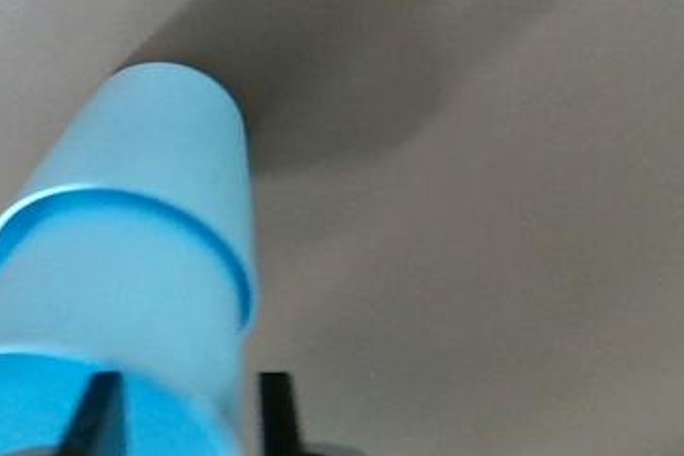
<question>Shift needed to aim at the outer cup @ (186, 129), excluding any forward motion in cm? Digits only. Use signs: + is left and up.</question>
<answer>(+0.4, +5.7)</answer>
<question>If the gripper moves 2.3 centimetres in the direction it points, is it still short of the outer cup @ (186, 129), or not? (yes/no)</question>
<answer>Yes.</answer>
